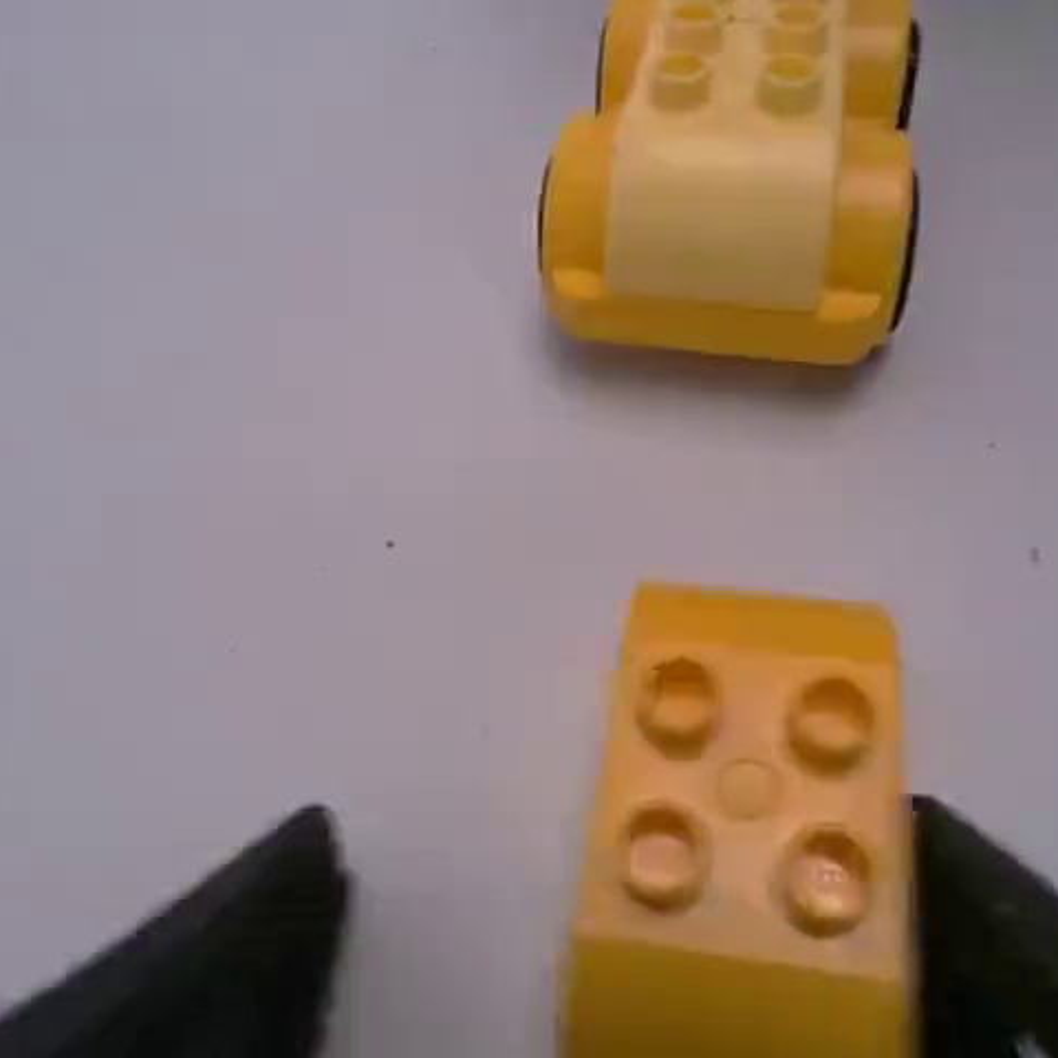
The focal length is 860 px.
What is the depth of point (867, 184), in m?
0.12
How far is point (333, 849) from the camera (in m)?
0.10
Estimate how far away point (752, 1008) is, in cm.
7.8
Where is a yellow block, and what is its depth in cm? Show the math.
Pixel: (743, 893)
Opposite edges: (591, 822), (907, 822)
Size in pixels = 907 - 591 = 316 px
Physical size ~ 3.1 cm
Depth = focal length * physical size / size in pixels = 860 * 3.1 / 316 = 8.4 cm
